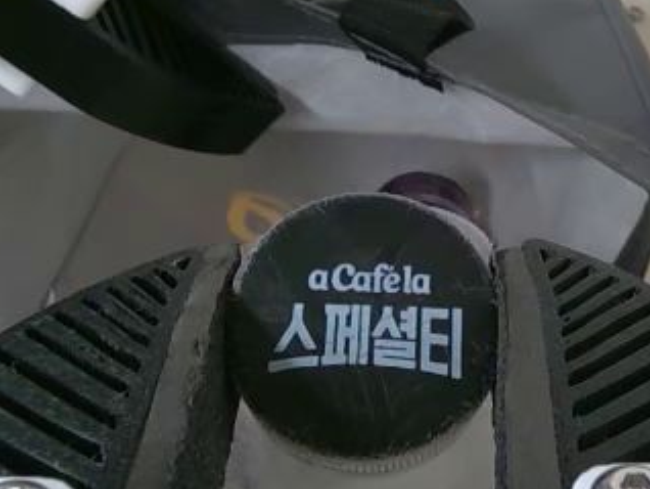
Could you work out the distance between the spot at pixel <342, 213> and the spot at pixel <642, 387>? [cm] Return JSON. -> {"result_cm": 5}
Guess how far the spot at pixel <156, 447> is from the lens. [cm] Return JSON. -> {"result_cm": 8}
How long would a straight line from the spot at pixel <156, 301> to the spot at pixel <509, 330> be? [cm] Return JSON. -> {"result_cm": 5}
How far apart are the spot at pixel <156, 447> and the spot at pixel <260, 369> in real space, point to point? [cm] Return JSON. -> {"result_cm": 3}
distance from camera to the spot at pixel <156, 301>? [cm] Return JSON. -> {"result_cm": 11}
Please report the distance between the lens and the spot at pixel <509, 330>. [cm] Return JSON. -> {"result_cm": 10}
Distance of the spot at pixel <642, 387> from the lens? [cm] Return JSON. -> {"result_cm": 8}
